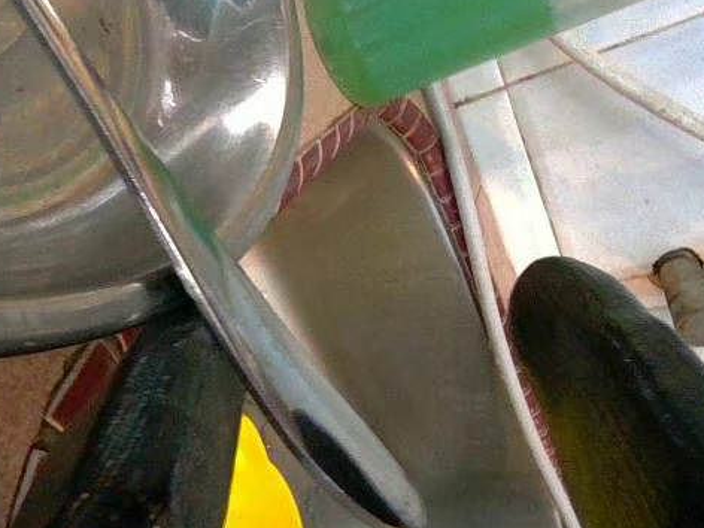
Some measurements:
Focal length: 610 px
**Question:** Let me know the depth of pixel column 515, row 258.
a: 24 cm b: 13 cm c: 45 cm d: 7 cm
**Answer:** c

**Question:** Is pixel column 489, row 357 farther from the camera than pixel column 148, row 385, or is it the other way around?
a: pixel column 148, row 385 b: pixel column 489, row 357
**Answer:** b

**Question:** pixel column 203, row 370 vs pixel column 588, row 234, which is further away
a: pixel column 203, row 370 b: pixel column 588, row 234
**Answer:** b

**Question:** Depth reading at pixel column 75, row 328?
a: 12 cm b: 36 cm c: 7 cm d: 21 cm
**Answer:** c

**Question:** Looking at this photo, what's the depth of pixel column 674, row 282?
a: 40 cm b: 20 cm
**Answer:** a

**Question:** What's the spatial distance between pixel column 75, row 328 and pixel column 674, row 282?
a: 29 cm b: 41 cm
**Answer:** b

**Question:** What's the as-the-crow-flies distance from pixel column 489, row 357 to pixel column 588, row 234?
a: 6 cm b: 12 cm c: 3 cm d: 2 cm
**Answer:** b

